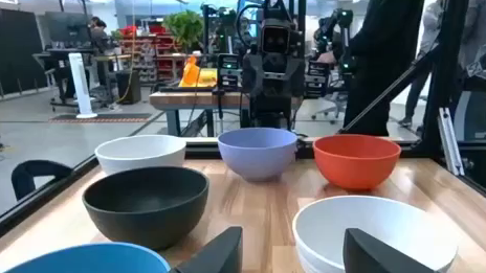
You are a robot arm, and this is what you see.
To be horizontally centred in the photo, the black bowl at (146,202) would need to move right.
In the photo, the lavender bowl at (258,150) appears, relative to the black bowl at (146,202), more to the right.
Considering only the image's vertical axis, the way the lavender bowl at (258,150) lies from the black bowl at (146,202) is up.
